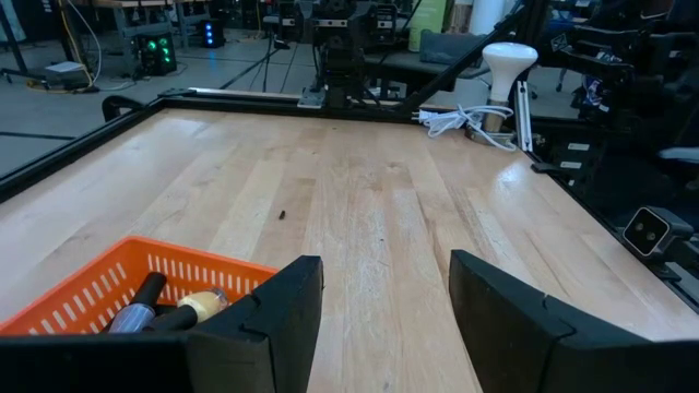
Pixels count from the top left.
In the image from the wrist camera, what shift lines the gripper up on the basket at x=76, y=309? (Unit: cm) left by 19.6 / down by 9.4
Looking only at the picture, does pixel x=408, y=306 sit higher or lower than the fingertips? lower
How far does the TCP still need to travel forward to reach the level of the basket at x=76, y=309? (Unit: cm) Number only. 9.9
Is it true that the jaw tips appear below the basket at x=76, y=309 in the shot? no
